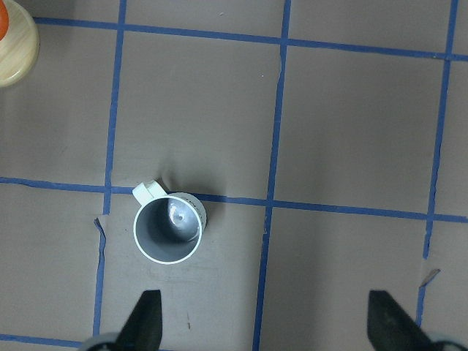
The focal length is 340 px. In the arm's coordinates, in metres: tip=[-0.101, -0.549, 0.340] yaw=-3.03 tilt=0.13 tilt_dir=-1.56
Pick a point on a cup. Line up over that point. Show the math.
Cup: at (167, 228)
Where the gripper would land: (243, 220)
Error right in the picture: about -0.111 m
Error up in the picture: about -0.010 m
Picture right, in the arm's axes = (cos(yaw), sin(yaw)) = (cos(-3.03), sin(-3.03)) = (-0.994, -0.111)
Picture up, in the arm's axes = (-sin(yaw), cos(yaw)) = (0.111, -0.994)
Move = error right * picture right + error up * picture up = -0.111 * (-0.994, -0.111) + (-0.010) * (0.111, -0.994) = (0.109, 0.022) m
New position = tip + move = (-0.101, -0.549) + (0.109, 0.022) = (0.008, -0.527) m
Length of the move = sqrt(0.109^2 + 0.022^2) = 0.111 m
Lined up already (within 0.02 m)? 0.111 >= 0.02, so no
